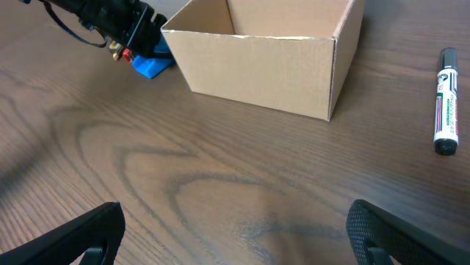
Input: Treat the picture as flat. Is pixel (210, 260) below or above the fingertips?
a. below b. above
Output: a
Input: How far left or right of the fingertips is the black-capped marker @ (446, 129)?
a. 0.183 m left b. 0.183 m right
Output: b
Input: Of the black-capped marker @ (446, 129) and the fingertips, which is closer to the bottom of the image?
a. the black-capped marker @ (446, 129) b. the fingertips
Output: b
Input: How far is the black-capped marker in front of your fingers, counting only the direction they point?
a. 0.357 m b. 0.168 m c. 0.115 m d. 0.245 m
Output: c
